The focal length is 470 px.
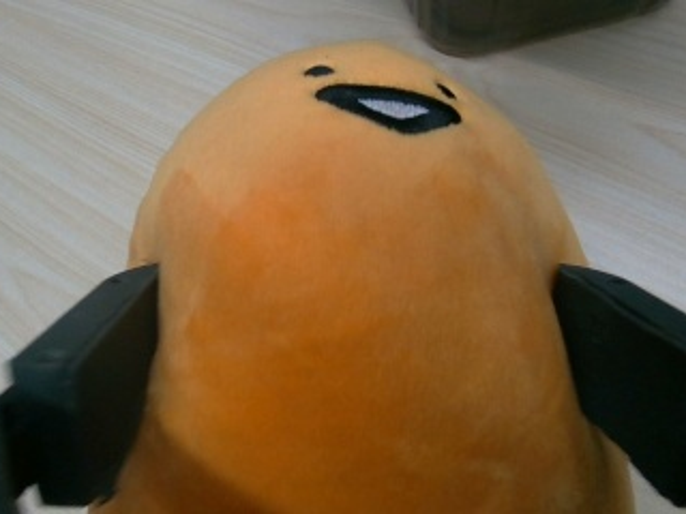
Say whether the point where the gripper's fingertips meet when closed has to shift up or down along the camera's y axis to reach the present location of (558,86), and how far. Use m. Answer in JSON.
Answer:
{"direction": "up", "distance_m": 0.085}

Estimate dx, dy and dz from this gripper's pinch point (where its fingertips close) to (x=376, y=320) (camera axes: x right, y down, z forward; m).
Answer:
(0.002, 0.002, -0.038)

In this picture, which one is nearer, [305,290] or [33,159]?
[305,290]

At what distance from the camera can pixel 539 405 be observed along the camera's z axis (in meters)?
0.082

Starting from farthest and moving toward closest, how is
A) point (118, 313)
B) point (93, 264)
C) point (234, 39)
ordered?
point (234, 39), point (93, 264), point (118, 313)

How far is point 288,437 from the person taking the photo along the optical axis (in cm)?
7.2

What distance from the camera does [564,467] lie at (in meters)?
0.082

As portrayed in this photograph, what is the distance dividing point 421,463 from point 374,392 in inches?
0.53

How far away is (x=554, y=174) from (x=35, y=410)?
19.4 centimetres

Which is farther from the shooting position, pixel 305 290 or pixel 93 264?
pixel 93 264

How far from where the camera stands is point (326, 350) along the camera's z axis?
0.073 m

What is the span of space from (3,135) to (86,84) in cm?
5.1

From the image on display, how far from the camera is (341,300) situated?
0.244 feet

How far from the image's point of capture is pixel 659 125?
0.661ft

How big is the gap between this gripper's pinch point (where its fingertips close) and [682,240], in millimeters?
141

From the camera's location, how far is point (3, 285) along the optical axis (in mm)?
196

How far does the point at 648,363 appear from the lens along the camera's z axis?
7.2 cm

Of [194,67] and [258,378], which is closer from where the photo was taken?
[258,378]

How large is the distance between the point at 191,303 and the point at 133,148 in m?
0.170

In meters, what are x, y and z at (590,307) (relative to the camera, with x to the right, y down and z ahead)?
(0.044, 0.009, 0.085)

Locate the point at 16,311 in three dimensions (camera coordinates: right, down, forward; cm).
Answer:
(-14.0, 2.3, 19.0)

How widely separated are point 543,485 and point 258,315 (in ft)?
0.184

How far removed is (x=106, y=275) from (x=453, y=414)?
168 mm

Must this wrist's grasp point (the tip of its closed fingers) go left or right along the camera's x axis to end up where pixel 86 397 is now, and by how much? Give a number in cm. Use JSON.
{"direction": "left", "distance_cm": 3.8}

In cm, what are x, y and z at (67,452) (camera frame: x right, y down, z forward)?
(-3.6, 2.6, 5.9)

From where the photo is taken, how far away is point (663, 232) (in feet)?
0.595

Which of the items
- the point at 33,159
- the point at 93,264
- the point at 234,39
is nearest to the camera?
the point at 93,264
